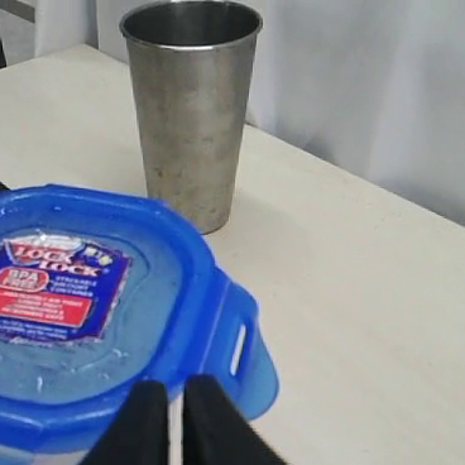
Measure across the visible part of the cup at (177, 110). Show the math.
True size ≈ 7.8 cm
Endpoints: (134, 103), (246, 122)
Size in pixels = √((246 - 134)² + (122 - 103)²) = 114 px
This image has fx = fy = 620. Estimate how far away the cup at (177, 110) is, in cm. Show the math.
Distance = focal length × true size / size in pixels = 620 × 7.8 / 114 = 42.4 cm
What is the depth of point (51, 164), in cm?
55.9
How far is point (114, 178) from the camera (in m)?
0.539
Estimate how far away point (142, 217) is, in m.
0.179
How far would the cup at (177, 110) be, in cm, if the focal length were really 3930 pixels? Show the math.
Distance = focal length × true size / size in pixels = 3930 × 7.8 / 114 = 268.9 cm
